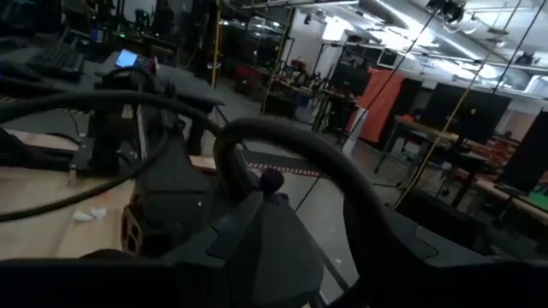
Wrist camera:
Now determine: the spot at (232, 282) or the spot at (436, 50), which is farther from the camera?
I think the spot at (436, 50).

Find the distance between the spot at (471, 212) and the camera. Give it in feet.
Looks like 7.7 feet.

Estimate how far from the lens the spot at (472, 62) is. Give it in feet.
Looks like 16.9 feet.

